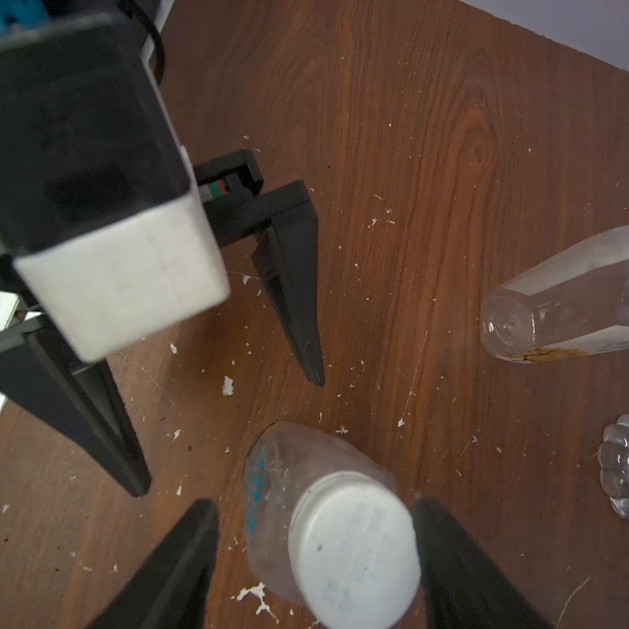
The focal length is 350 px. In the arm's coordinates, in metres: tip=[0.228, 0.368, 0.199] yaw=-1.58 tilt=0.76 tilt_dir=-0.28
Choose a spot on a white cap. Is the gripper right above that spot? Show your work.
White cap: pixel (354, 555)
Going straight down, the gripper lands at: (245, 456)
Gap right in the picture ≈ 0.020 m
Gap up in the picture ≈ -0.015 m
Picture right, in the arm's axes = (cos(yaw), sin(yaw)) = (cos(-1.58), sin(-1.58)) = (-0.009, -1.000)
Picture up, in the arm's axes = (-sin(yaw), cos(yaw)) = (1.000, -0.009)
Move = gap right × picture right + gap up × picture up = 0.020 × (-0.009, -1.000) + (-0.015) × (1.000, -0.009) = (-0.015, -0.020) m
Target = tip + move = (0.228, 0.368) + (-0.015, -0.020) = (0.213, 0.348) m
Distance to move = √((-0.015)² + (-0.020)²) = 0.025 m
Lined up (within 0.02 m)? 0.025 ≥ 0.02, so no
